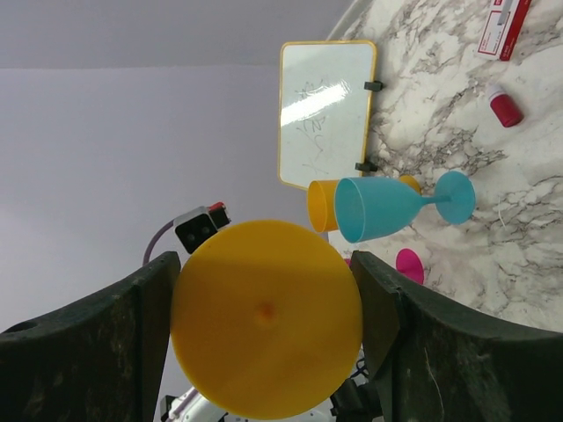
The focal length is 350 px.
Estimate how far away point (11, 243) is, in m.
0.770
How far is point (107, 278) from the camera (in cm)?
81.8
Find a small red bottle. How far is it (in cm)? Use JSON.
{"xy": [508, 113], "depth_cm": 37.5}
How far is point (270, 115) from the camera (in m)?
0.937
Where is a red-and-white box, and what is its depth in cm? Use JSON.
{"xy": [501, 43], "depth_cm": 37.4}
